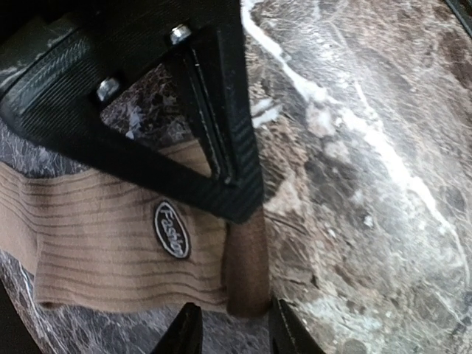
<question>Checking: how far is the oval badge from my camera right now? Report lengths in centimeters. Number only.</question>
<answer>10</answer>
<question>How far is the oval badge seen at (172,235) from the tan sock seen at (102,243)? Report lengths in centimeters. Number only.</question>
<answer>4</answer>
